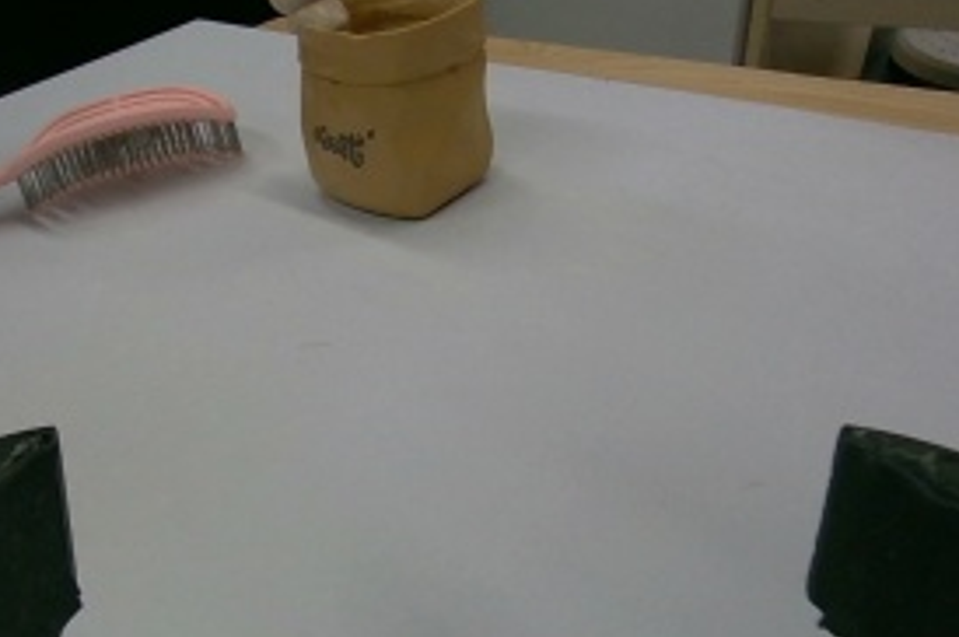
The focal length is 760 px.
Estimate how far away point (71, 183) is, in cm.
39.4
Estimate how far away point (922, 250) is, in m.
0.255
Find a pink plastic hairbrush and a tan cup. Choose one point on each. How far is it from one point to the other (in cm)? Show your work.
Pink plastic hairbrush: pixel (141, 131), depth ≈ 39.6 cm
Tan cup: pixel (393, 113), depth ≈ 29.4 cm
Offset in the image plane ≈ 13.2 cm
Depth offset = 39.6 − 29.4 = 10.2 cm
Straight-line distance = √(offset in the image plane² + depth offset²) = √(13.2² + 10.2²) = 16.7 cm
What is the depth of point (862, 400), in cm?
20.8
